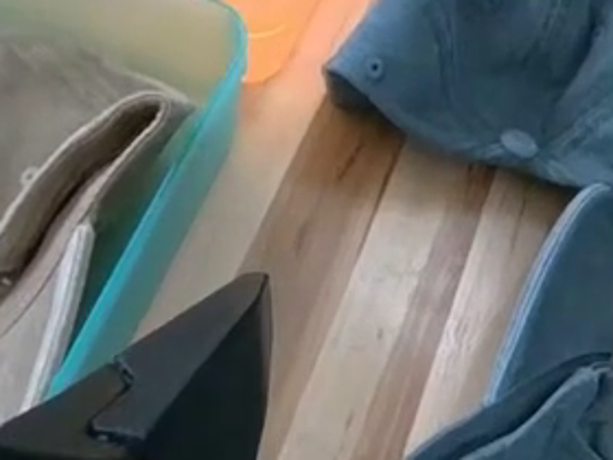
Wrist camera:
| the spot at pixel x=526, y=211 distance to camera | 319 millimetres |
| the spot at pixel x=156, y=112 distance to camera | 246 millimetres |
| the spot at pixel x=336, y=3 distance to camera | 362 millimetres |
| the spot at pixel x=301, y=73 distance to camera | 345 millimetres |
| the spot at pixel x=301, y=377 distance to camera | 288 millimetres |
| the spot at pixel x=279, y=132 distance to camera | 331 millimetres |
